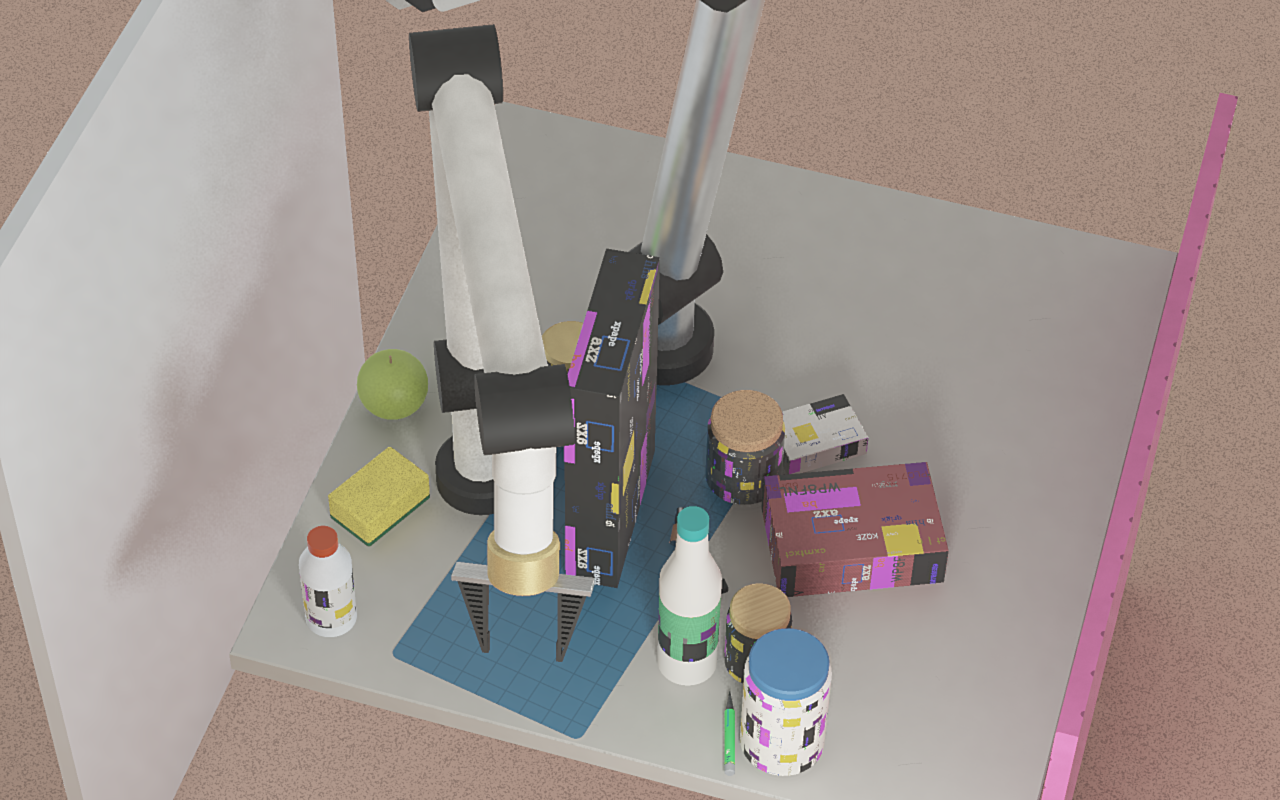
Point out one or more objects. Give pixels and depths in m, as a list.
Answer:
- bottle (689, 604): 2.826 m
- jar (744, 445): 3.001 m

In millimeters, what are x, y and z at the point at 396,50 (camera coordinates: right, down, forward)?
(-365, -524, 4417)

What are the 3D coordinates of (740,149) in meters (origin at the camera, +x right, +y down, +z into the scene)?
(0.146, -0.365, 4.291)

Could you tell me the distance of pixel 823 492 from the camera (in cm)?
302.0

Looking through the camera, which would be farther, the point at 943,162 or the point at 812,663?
the point at 943,162

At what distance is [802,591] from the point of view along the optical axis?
9.829 ft

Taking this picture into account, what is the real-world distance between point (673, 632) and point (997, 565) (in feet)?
1.236

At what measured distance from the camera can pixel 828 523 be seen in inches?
117.87

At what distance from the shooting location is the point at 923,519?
299.9 centimetres

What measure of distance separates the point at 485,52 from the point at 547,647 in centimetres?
61.9

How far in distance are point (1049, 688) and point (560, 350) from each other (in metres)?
0.607

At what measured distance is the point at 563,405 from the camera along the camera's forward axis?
2.584 meters

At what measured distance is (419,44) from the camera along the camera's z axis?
2.718 metres

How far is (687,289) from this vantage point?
3090 millimetres

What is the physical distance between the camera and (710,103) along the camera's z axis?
2832mm

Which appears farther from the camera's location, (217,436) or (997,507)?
(217,436)

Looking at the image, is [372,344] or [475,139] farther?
[372,344]

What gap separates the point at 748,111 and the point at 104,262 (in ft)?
5.240
